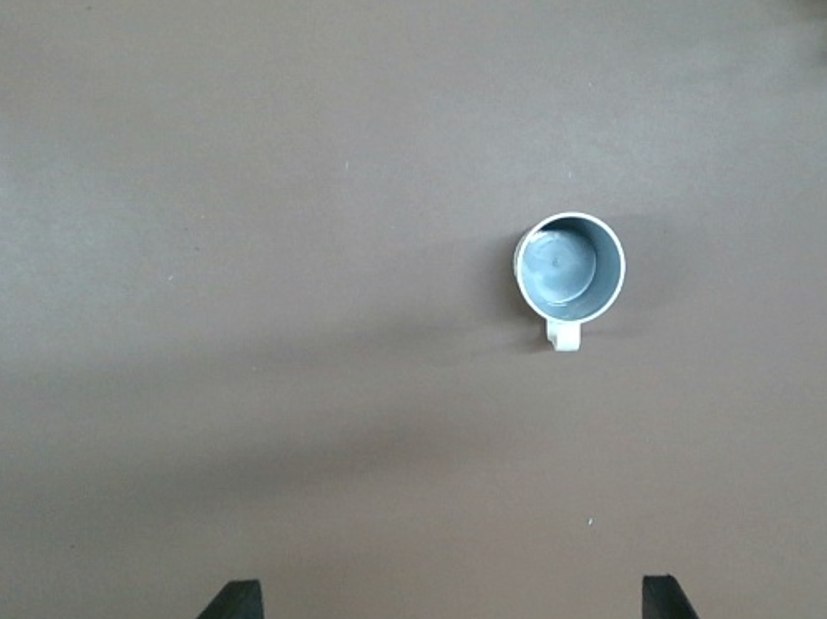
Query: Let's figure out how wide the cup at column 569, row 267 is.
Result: About 3.7 inches.
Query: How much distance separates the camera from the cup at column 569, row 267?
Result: About 22.8 inches.
